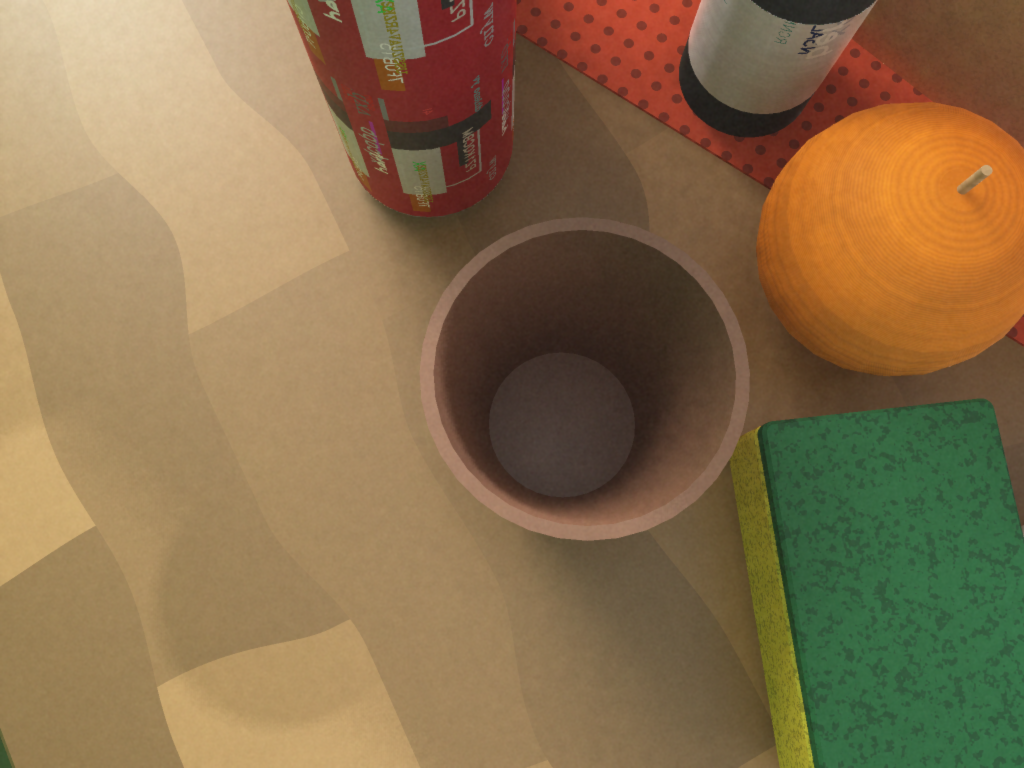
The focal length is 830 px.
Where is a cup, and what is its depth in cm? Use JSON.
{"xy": [584, 378], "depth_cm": 25.3}
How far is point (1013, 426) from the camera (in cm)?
25.5
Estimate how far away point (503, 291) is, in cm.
20.2
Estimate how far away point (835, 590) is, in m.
0.209
